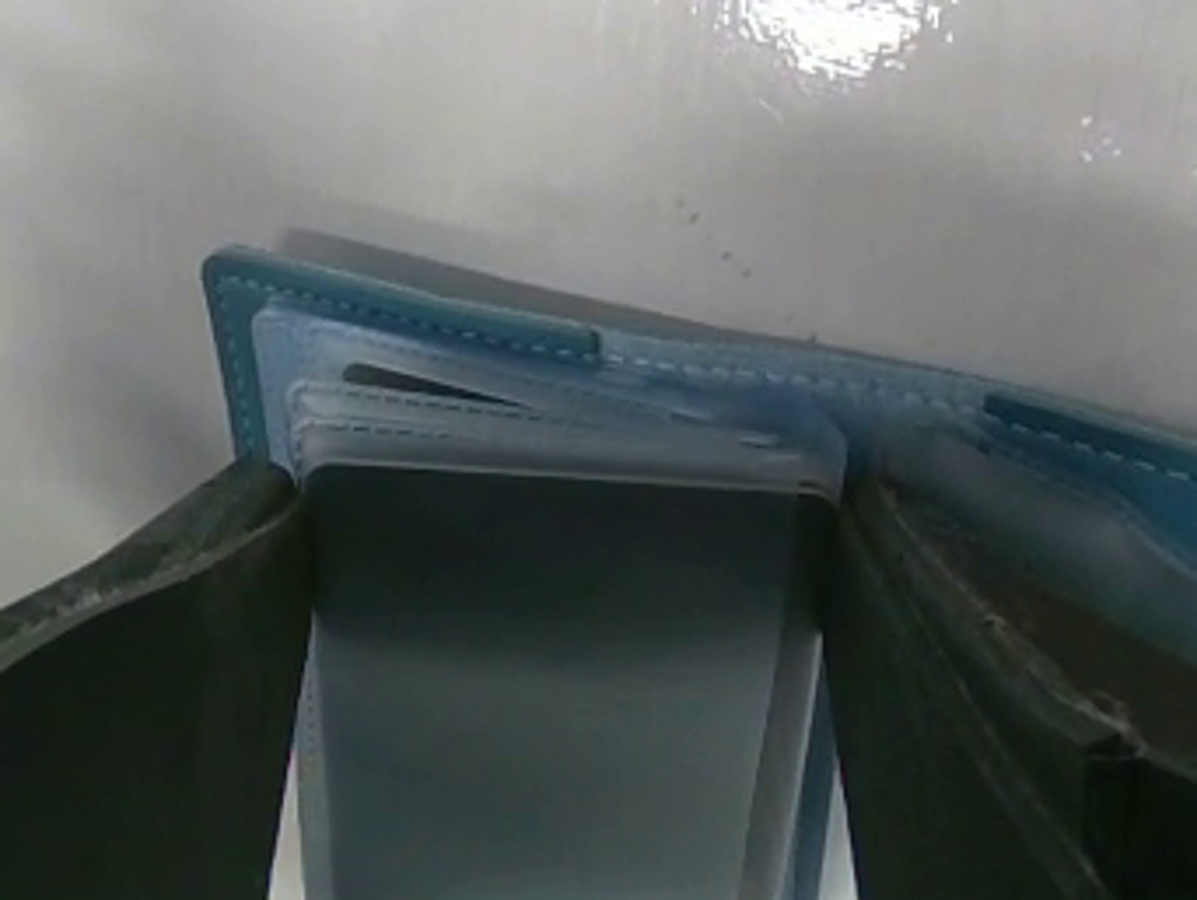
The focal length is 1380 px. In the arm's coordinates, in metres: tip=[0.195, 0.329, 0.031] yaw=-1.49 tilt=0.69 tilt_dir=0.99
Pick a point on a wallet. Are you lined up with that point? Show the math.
Wallet: pixel (568, 747)
Going straight down, the gripper lands at: (586, 493)
Gap right in the picture ≈ 0.005 m
Gap up in the picture ≈ -0.025 m
Picture right, in the arm's axes = (cos(yaw), sin(yaw)) = (cos(-1.49), sin(-1.49)) = (0.081, -0.997)
Picture up, in the arm's axes = (-sin(yaw), cos(yaw)) = (0.997, 0.081)
Move = gap right * picture right + gap up * picture up = 0.005 * (0.081, -0.997) + (-0.025) * (0.997, 0.081) = (-0.025, -0.007) m
New position = tip + move = (0.195, 0.329) + (-0.025, -0.007) = (0.170, 0.322) m
Length of the move = sqrt((-0.025)^2 + (-0.007)^2) = 0.026 m
Lined up (within 0.02 m)? 0.026 >= 0.02, so no
